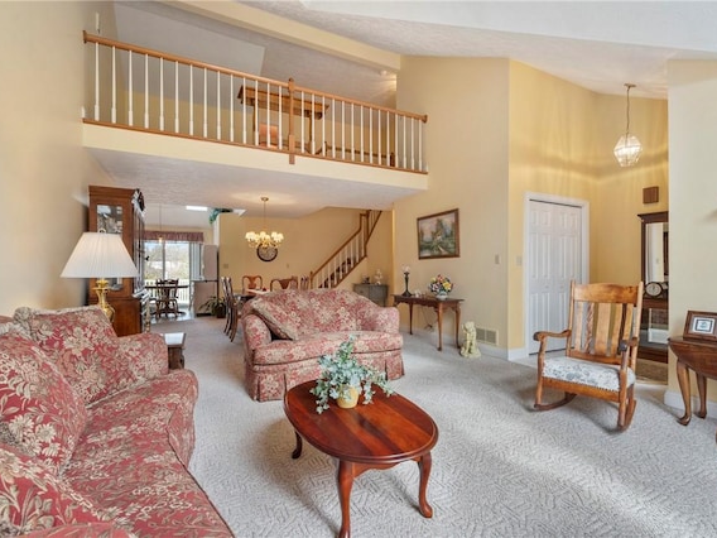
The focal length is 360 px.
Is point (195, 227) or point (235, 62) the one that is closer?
point (235, 62)

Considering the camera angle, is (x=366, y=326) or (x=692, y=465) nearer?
(x=692, y=465)

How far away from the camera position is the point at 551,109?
472cm

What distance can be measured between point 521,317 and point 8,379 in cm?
453

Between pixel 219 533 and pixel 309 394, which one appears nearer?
pixel 219 533

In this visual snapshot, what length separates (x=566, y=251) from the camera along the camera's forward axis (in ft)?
16.1

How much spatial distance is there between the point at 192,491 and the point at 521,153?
4.70m

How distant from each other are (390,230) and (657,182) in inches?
183

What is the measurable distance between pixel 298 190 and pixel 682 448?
5.21 meters

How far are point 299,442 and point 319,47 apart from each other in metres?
5.62

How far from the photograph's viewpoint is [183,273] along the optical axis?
12567 millimetres

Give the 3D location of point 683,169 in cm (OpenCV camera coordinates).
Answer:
(259, -79, 282)

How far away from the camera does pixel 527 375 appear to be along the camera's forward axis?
3703 millimetres

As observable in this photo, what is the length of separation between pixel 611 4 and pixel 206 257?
9.04m

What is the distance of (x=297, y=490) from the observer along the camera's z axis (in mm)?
1849

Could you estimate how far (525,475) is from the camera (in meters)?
1.95

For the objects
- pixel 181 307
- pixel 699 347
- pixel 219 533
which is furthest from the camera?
pixel 181 307

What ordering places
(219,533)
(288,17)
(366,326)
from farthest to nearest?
(288,17) > (366,326) > (219,533)

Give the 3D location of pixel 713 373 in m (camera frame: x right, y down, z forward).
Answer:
(2.42, 0.71, 2.40)

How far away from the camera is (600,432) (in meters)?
2.43

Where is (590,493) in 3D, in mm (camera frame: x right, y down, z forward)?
(1159, 1119, 1780)

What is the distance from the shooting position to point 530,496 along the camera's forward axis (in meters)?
1.77

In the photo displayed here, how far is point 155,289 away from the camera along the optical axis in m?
9.28
